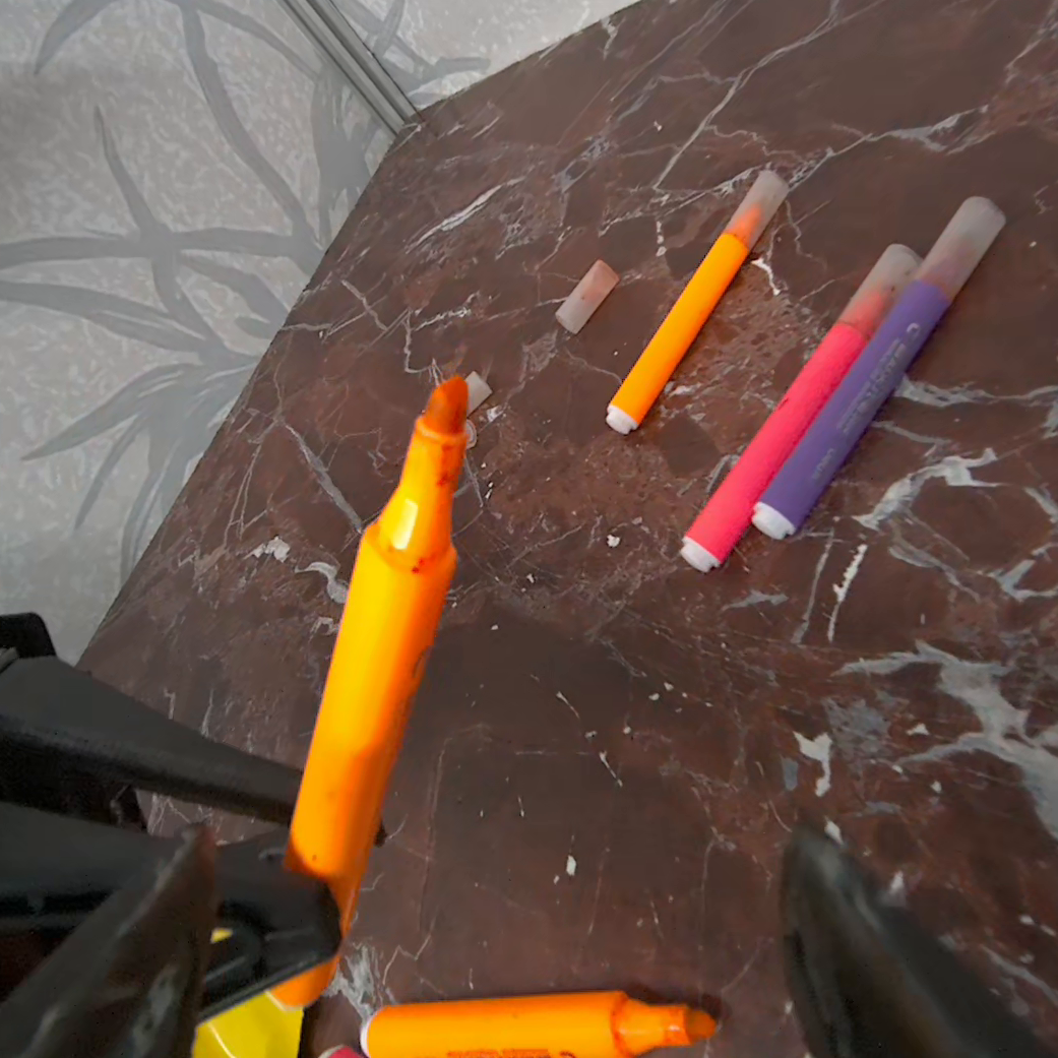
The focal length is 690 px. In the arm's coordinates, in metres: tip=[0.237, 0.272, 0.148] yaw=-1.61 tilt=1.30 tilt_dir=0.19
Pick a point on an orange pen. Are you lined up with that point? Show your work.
Orange pen: at (403, 570)
Going straight down, the gripper lands at: (823, 987)
Error right in the picture ≈ 0.003 m
Error up in the picture ≈ 0.031 m
Picture right, in the arm's axes = (cos(yaw), sin(yaw)) = (cos(-1.61), sin(-1.61)) = (-0.039, -0.999)
Picture up, in the arm's axes = (-sin(yaw), cos(yaw)) = (0.999, -0.039)
Move = error right × picture right + error up × picture up = 0.003 × (-0.039, -0.999) + 0.031 × (0.999, -0.039) = (0.031, -0.004) m
New position = tip + move = (0.237, 0.272) + (0.031, -0.004) = (0.268, 0.268) m
Length of the move = √(0.031² + (-0.004)²) = 0.031 m
Lined up (within 0.02 m)? 0.031 ≥ 0.02, so no
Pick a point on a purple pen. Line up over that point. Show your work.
Purple pen: at (830, 439)
Going straight down, the gripper lands at: (823, 987)
Error right in the picture ≈ 0.055 m
Error up in the picture ≈ 0.138 m
Picture right, in the arm's axes = (cos(yaw), sin(yaw)) = (cos(-1.61), sin(-1.61)) = (-0.039, -0.999)
Picture up, in the arm's axes = (-sin(yaw), cos(yaw)) = (0.999, -0.039)
Move = error right × picture right + error up × picture up = 0.055 × (-0.039, -0.999) + 0.138 × (0.999, -0.039) = (0.136, -0.060) m
New position = tip + move = (0.237, 0.272) + (0.136, -0.060) = (0.373, 0.212) m
Length of the move = √(0.136² + (-0.060)²) = 0.149 m
Lined up before the move (within 0.02 m)? 0.149 ≥ 0.02, so no
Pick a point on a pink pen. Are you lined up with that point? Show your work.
Pink pen: at (722, 523)
Going straight down, the gripper lands at: (823, 987)
Error right in the picture ≈ 0.011 m (measured parallel to the ground, though from here the point appears left of the landing spot)
Error up in the picture ≈ 0.125 m
Picture right, in the arm's axes = (cos(yaw), sin(yaw)) = (cos(-1.61), sin(-1.61)) = (-0.039, -0.999)
Picture up, in the arm's axes = (-sin(yaw), cos(yaw)) = (0.999, -0.039)
Move = error right × picture right + error up × picture up = 0.011 × (-0.039, -0.999) + 0.125 × (0.999, -0.039) = (0.124, -0.016) m
New position = tip + move = (0.237, 0.272) + (0.124, -0.016) = (0.361, 0.256) m
Length of the move = √(0.124² + (-0.016)²) = 0.125 m
Lined up (within 0.02 m)? 0.125 ≥ 0.02, so no
